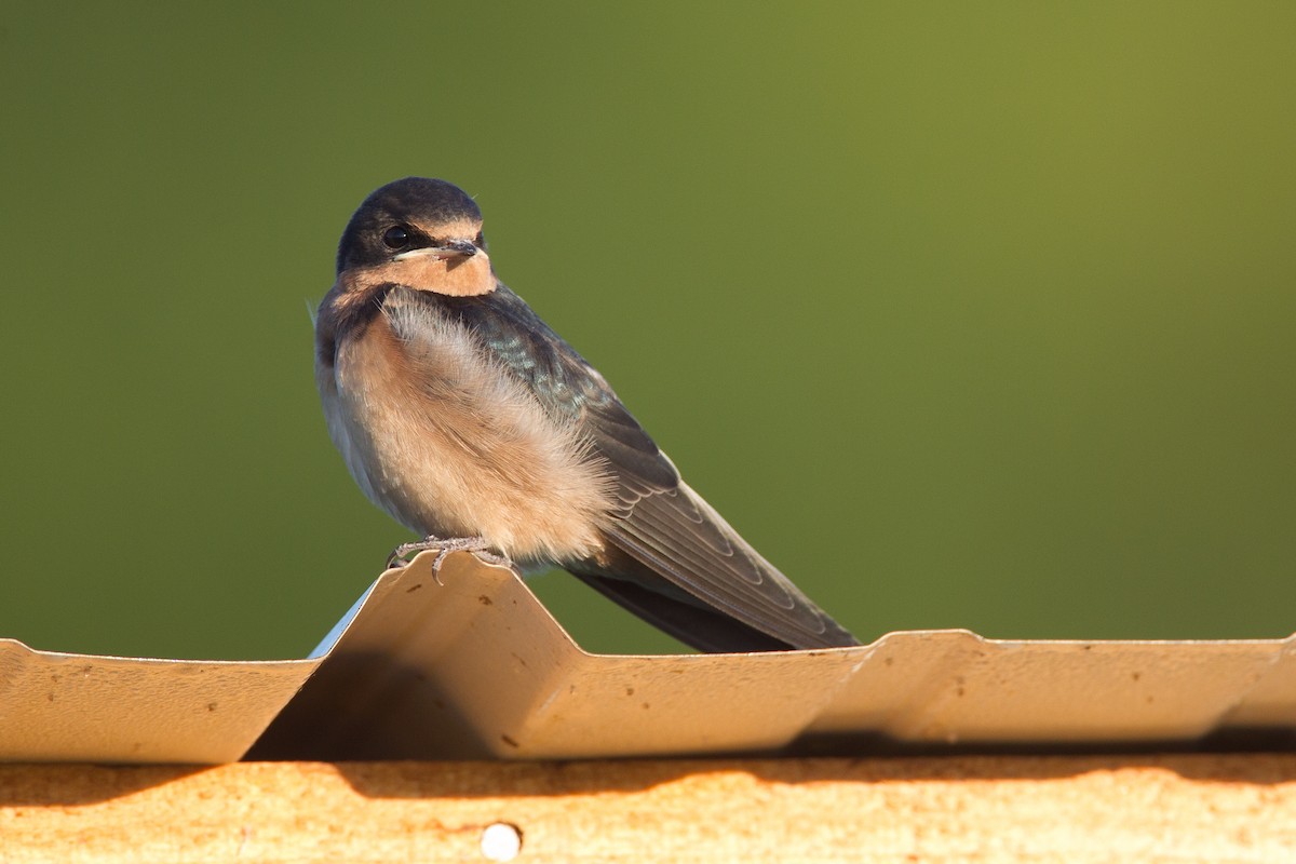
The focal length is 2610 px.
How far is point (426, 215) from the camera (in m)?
0.580
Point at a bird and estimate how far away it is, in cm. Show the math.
Position in the image: (521, 434)
Edge pixels: (338, 267), (821, 648)
Apparent size = √((821 - 338)² + (648 - 267)²) = 615 px
Actual size ≈ 13.0 cm
Distance from the camera = focal length × actual size / apparent size = 2610 × 13.0 / 615 = 55.2 cm
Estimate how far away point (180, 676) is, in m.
0.381
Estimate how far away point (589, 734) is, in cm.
41.3
